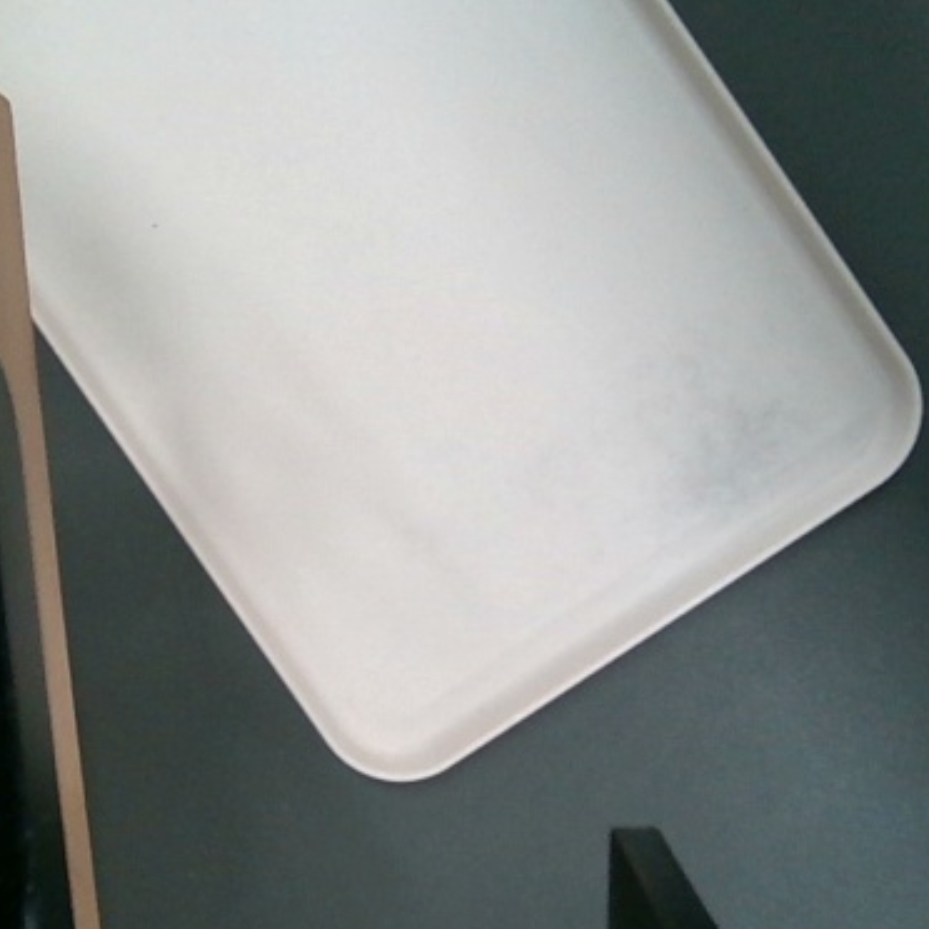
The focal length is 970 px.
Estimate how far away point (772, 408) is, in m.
0.374
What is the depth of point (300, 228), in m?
0.379
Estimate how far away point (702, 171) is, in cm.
36.8
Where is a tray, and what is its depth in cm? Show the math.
Pixel: (433, 278)
Edges: (105, 418), (679, 28)
Apparent span = sqrt((679 - 105)**2 + (418 - 28)**2) = 694 px
True span ~ 26.9 cm
Distance from the camera = focal length * true span / apparent span = 970 * 26.9 / 694 = 37.6 cm
